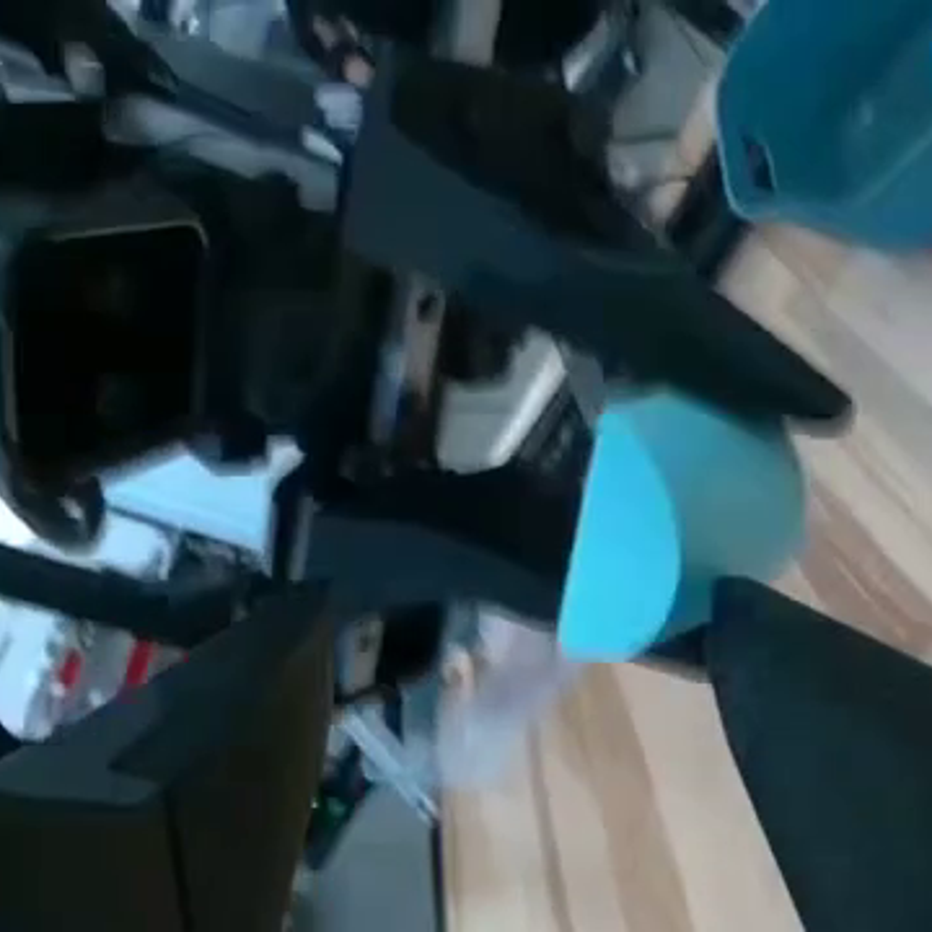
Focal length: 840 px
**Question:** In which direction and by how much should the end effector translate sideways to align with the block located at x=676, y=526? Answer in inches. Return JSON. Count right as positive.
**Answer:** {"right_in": 0.7}

